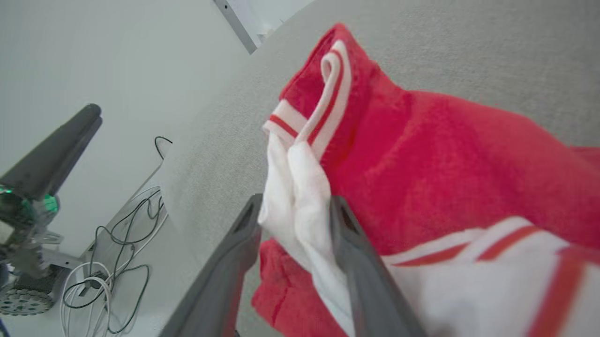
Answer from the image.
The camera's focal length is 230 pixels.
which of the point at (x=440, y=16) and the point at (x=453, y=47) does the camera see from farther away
Of the point at (x=440, y=16) and the point at (x=453, y=47), the one with the larger depth is the point at (x=440, y=16).

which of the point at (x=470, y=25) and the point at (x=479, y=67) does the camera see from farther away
Of the point at (x=470, y=25) and the point at (x=479, y=67), the one with the larger depth is the point at (x=470, y=25).

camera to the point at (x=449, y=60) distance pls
The point at (x=449, y=60) sits 177 mm from the camera.

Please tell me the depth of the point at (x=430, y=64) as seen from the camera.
The distance from the camera to the point at (x=430, y=64) is 184 mm.

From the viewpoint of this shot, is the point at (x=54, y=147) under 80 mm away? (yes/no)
no

